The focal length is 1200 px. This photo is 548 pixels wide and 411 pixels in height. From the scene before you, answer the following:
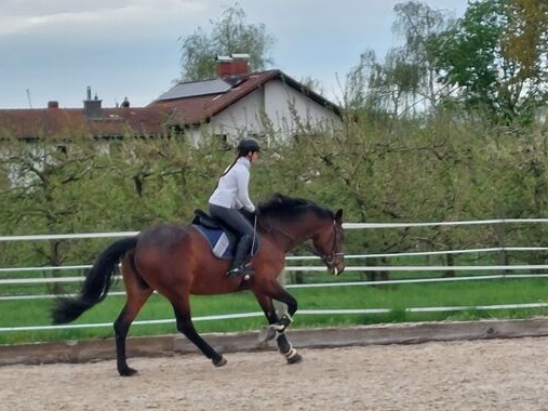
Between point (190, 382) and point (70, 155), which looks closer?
point (190, 382)

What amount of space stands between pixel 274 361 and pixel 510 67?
41.3 meters

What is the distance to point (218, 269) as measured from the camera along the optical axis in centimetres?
1170

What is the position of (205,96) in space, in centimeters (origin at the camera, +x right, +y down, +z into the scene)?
(-302, -482, 5314)

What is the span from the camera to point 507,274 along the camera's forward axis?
63.7 feet

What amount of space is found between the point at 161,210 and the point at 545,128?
8.01m

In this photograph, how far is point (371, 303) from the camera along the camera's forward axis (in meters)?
16.0

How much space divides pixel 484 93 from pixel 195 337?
4430 centimetres

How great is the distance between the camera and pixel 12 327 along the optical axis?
13970mm

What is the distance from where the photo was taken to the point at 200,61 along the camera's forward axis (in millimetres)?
72403

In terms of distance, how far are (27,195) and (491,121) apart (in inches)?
410

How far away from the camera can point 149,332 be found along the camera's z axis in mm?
13760

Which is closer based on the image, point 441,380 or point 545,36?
point 441,380

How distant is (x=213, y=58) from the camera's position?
71457mm

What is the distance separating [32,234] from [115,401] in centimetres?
971

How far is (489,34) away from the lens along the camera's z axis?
186 feet

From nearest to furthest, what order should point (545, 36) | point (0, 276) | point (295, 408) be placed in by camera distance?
1. point (295, 408)
2. point (0, 276)
3. point (545, 36)

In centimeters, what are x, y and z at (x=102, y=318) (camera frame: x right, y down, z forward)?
(-216, 142, 1510)

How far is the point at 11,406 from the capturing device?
973 centimetres

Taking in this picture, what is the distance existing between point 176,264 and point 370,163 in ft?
29.8

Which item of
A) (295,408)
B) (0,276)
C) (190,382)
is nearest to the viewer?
(295,408)

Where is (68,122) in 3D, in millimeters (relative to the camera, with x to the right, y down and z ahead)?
(-3802, -1531, 22217)
